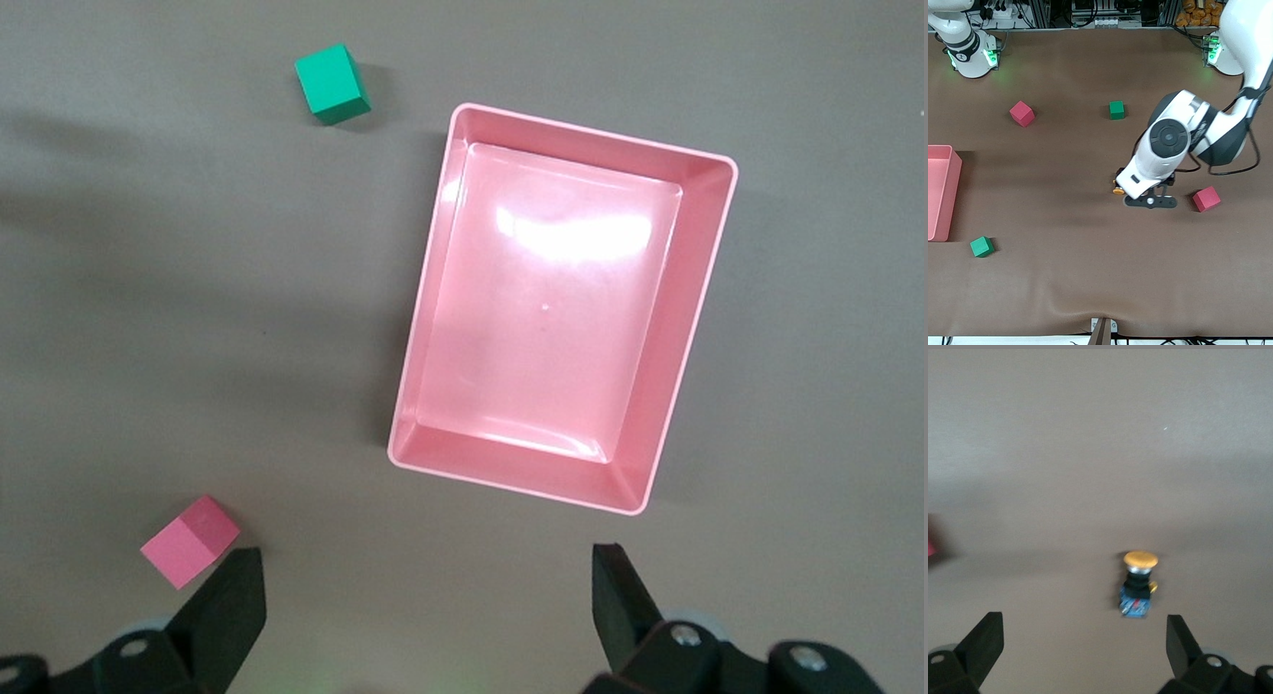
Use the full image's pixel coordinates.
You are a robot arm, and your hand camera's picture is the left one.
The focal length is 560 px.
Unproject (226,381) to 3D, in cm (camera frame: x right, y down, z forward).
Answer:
(-26.1, 3.5, 61.1)

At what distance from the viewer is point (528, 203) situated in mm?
562

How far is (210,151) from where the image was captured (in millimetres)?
570

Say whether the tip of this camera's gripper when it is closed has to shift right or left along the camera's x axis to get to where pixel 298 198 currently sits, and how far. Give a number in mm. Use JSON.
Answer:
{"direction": "left", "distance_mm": 160}

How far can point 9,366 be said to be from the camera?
0.62 meters

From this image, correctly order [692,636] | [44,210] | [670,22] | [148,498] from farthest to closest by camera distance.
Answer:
1. [148,498]
2. [44,210]
3. [670,22]
4. [692,636]

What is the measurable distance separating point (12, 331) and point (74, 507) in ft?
0.70

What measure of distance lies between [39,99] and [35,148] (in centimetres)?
4.7

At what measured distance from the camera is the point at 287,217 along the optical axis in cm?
57.8

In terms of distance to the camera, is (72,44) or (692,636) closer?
(692,636)

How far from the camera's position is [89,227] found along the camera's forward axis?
58.9cm

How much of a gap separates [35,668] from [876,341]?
689 mm

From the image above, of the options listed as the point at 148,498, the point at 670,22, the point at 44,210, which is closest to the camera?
the point at 670,22

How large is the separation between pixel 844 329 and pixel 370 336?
0.49m

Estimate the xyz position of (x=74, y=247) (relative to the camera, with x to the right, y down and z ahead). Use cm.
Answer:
(-41.9, -10.9, 59.3)

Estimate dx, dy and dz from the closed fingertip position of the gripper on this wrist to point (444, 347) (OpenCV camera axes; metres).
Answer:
(-0.012, -0.061, 0.430)

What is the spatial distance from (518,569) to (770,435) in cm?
31.2

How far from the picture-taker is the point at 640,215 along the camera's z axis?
0.56 metres

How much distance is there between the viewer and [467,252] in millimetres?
574

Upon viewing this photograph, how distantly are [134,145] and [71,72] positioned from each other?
0.09 m

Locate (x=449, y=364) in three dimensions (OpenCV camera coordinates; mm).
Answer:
(-16, 17, 596)

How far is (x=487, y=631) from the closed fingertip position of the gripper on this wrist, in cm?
55.5

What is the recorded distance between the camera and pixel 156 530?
64.7 centimetres

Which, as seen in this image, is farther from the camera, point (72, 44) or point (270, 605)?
point (270, 605)

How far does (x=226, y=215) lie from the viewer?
1.905ft

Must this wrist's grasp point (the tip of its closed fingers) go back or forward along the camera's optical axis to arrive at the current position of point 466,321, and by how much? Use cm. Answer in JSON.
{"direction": "forward", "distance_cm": 42.3}

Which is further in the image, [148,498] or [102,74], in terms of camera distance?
[148,498]
